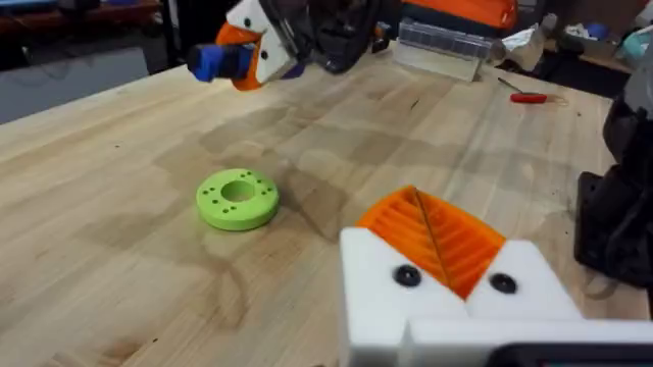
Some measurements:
The depth of the tabletop near (121, 143) is 50cm.
In this image, the depth of pixel (173, 100) is roughly 60cm.
Pixel (37, 55) is at a depth of 126cm.
From the viewpoint of this photo, pixel (453, 125) is 63cm away.
Pixel (510, 105) has a depth from the camera of 72cm.
Relative to the camera, pixel (383, 217) sits at a depth of 15cm.
